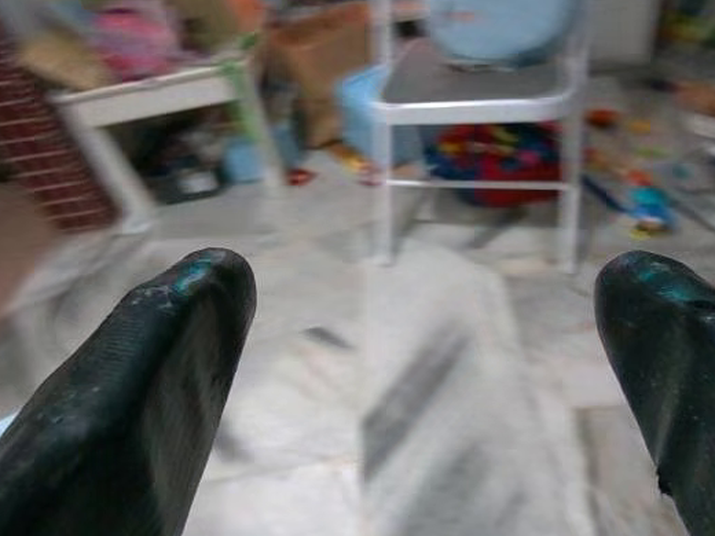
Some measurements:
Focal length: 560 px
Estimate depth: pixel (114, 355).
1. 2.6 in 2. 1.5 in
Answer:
1.
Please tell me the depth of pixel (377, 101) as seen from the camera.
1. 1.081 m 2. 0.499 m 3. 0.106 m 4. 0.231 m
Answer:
1.
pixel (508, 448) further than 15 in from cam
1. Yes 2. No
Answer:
1.
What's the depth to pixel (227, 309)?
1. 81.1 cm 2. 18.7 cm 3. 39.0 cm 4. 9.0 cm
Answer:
4.
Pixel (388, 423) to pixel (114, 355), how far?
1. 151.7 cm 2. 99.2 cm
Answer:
2.
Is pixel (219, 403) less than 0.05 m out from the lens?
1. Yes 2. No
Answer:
2.
